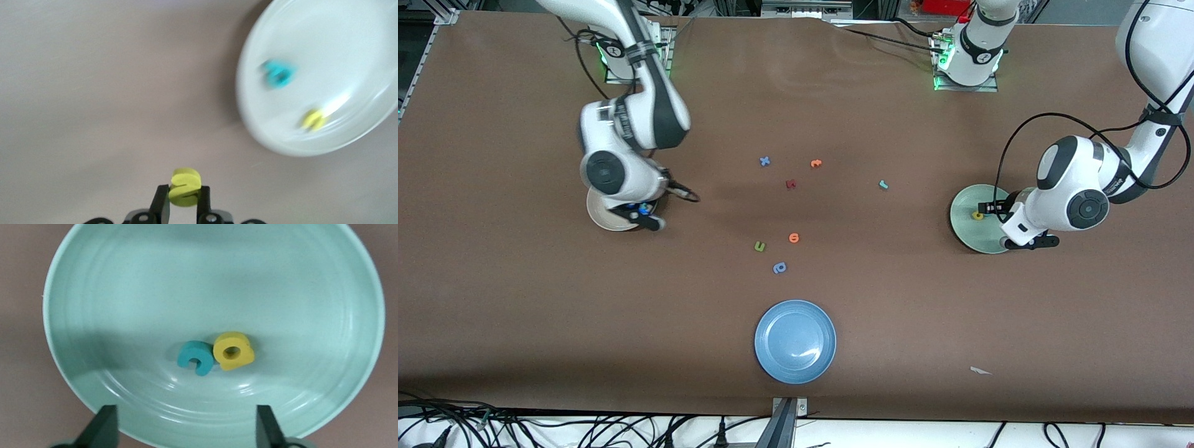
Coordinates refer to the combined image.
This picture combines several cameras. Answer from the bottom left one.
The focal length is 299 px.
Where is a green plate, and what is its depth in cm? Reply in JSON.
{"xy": [211, 246], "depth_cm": 17.3}
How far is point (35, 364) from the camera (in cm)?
22.7
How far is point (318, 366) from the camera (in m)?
0.20
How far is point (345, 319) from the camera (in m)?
0.18
